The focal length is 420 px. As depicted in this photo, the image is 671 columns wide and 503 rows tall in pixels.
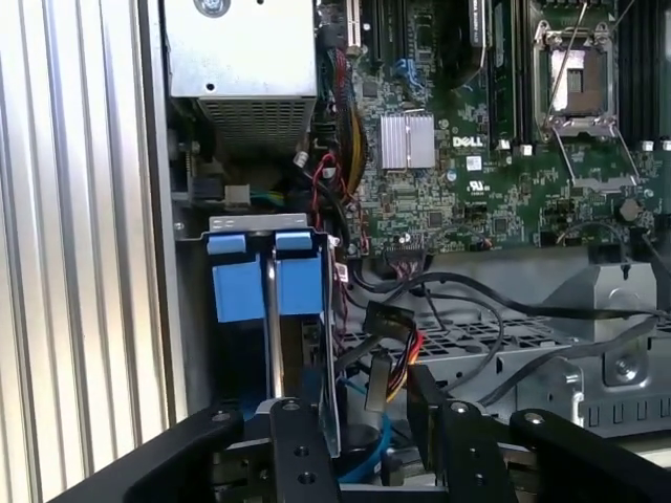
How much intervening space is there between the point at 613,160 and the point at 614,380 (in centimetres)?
19.6

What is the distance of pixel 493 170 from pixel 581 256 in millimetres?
121

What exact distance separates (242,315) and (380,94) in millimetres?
223

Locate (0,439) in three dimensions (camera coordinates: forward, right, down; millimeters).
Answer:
(325, -266, 145)

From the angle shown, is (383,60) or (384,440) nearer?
(384,440)

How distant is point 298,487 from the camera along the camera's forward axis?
7.5cm

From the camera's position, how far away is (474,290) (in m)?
0.363

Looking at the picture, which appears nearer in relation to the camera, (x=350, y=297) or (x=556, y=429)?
(x=556, y=429)

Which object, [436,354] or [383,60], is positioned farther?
[383,60]

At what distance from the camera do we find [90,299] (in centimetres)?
33.1

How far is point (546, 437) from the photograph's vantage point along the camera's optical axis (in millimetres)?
96

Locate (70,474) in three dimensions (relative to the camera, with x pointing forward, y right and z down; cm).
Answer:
(33.4, -21.7, 17.8)

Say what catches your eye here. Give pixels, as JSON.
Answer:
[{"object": "black wire connector", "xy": [383, 320]}]

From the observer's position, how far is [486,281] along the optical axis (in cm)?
36.6

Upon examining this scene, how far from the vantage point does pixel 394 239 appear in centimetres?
33.8

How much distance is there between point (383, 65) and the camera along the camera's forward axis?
0.328 m

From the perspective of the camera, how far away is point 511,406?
0.273 m

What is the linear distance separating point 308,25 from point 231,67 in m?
0.039
